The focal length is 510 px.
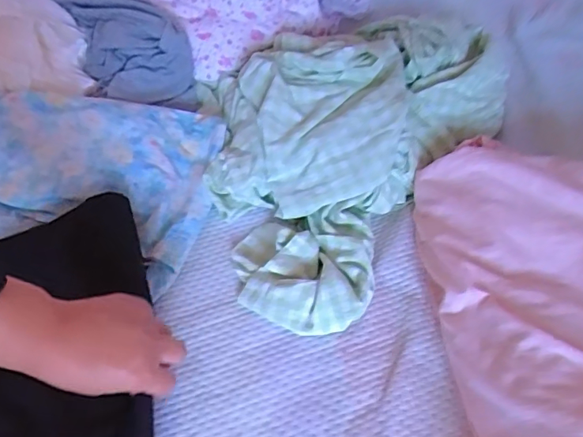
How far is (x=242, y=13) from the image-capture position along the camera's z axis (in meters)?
0.796

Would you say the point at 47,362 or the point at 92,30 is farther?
the point at 92,30

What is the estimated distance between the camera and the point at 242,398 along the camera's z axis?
53.0cm

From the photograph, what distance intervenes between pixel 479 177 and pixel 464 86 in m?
0.178

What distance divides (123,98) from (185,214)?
0.218 m

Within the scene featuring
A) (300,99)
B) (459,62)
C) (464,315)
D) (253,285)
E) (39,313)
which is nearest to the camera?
(39,313)

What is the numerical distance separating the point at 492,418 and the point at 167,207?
439 mm

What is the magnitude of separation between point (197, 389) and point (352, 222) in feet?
0.875

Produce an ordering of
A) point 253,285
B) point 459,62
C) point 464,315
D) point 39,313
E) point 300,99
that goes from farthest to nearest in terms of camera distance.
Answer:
point 459,62
point 300,99
point 253,285
point 464,315
point 39,313

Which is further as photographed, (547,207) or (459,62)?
(459,62)

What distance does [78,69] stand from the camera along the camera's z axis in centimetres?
77.2

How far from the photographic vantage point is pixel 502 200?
0.583m

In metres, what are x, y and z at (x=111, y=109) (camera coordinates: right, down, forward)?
(-0.248, -0.151, 0.702)

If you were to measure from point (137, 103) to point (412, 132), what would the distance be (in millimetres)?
383

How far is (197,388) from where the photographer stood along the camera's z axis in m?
0.536

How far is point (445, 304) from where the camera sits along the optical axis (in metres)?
0.545

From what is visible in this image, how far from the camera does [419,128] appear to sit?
27.02 inches

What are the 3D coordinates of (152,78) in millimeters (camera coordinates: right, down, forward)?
(-214, -215, 780)

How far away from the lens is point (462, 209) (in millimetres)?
597

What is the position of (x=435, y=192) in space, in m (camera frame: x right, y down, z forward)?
(0.175, -0.032, 0.620)

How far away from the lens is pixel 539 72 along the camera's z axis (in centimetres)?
86.2

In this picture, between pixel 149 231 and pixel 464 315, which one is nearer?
pixel 464 315

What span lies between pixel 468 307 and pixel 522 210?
5.34 inches
